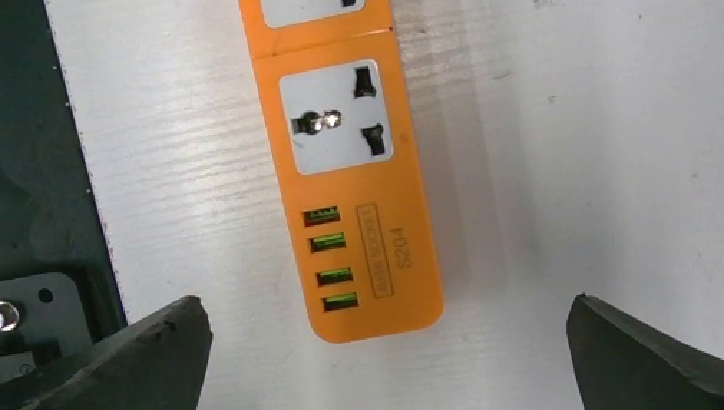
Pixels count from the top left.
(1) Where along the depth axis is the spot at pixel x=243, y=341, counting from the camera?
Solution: 25.3 centimeters
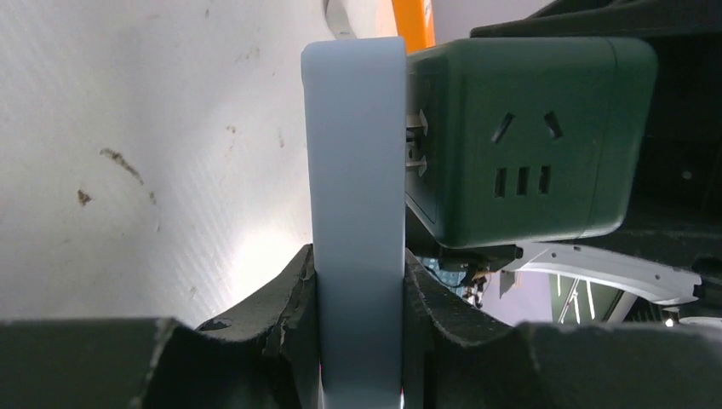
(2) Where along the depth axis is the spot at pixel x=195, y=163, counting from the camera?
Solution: 14.6 centimeters
